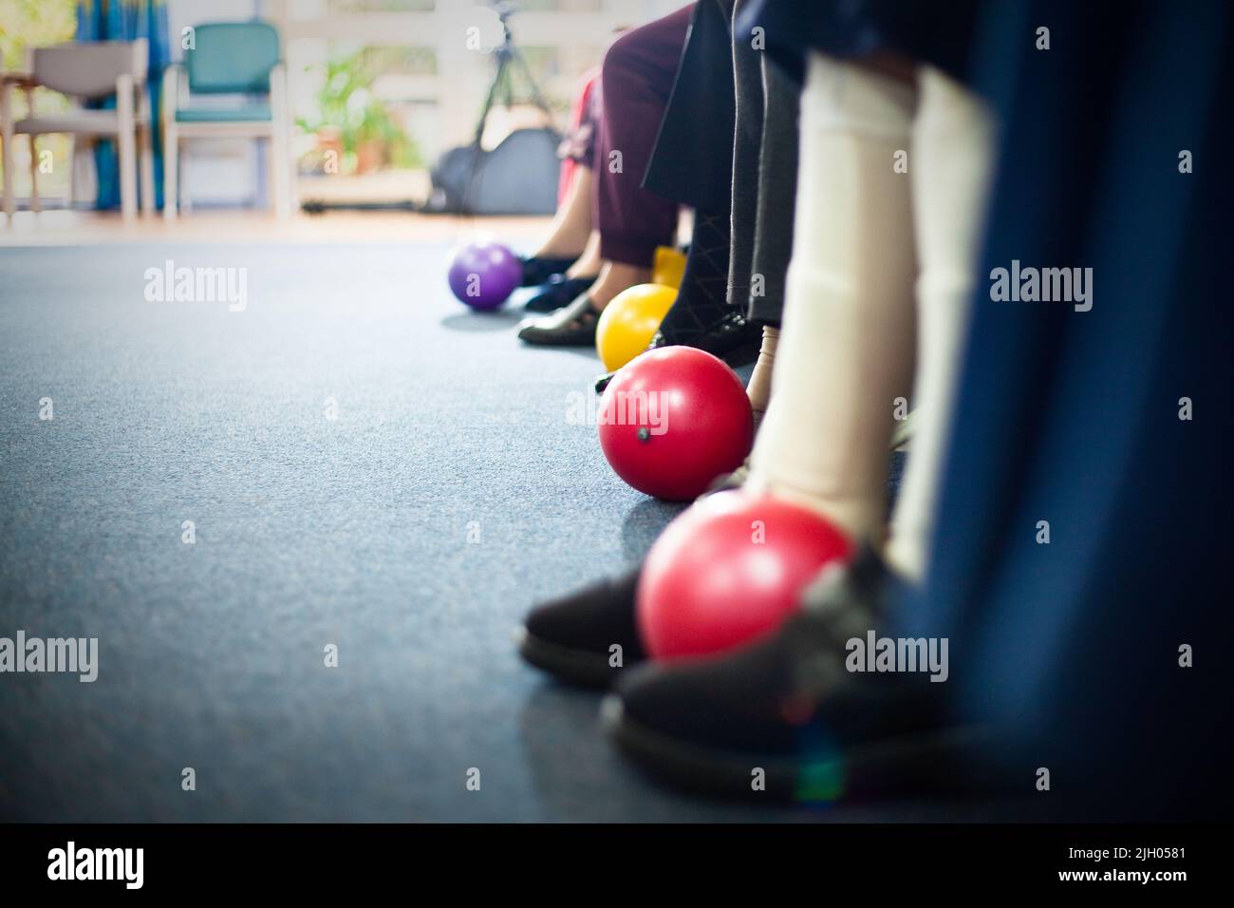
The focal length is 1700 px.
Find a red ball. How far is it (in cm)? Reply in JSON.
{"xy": [731, 572], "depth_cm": 128.1}
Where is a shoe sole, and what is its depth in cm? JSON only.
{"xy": [796, 776], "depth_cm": 121.5}
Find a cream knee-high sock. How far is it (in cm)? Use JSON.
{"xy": [941, 290], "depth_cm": 124.5}
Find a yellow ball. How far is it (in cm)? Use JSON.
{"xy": [630, 323], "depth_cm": 263.8}
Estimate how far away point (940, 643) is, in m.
1.223
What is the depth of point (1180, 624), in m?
1.232
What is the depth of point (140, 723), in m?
1.324
